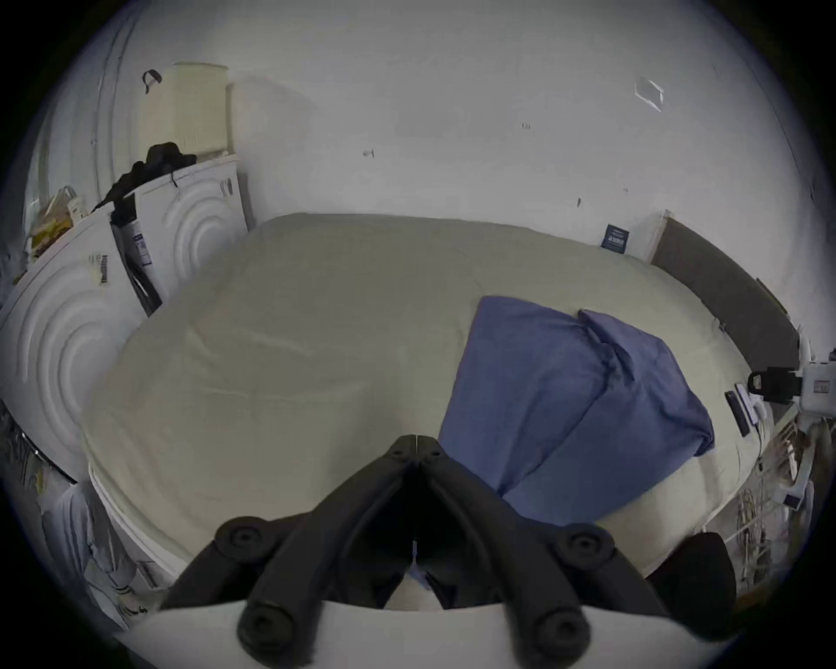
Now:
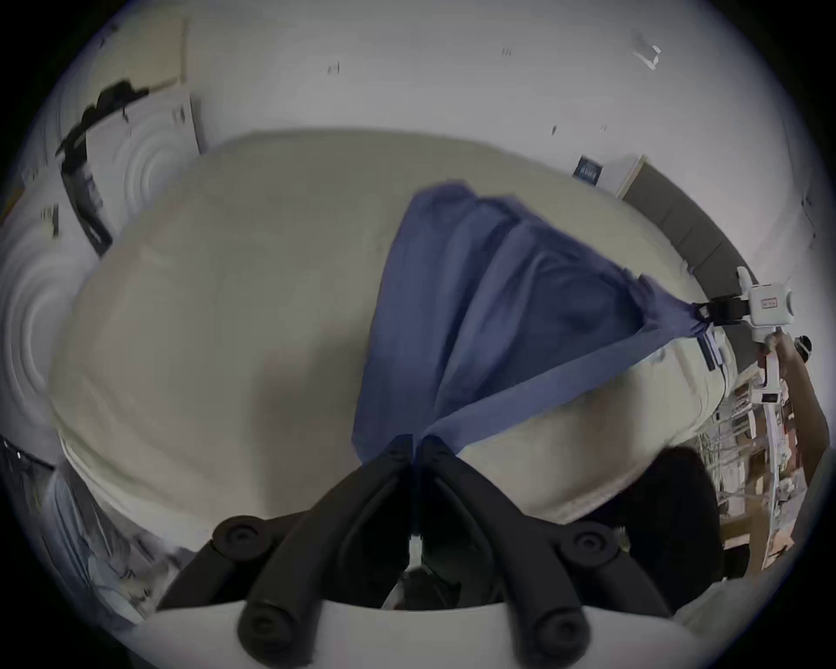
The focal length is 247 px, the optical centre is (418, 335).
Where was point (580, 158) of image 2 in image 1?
[607, 227]
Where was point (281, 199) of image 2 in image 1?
[308, 316]
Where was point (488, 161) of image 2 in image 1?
[514, 253]
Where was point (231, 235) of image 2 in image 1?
[262, 353]
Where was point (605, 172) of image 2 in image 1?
[632, 237]
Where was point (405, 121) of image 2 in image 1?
[435, 210]
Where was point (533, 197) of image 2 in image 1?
[559, 294]
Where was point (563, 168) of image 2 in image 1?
[591, 240]
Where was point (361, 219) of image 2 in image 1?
[381, 348]
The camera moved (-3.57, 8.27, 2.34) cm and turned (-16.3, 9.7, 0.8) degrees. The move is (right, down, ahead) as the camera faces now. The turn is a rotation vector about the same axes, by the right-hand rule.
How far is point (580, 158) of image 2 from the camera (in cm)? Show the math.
In image 1: (607, 227)
Lens distortion: too large to triangulate
Depth ≈ 87.9 cm
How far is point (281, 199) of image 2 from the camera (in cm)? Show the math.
In image 1: (308, 316)
Lens distortion: too large to triangulate
Depth ≈ 31.9 cm
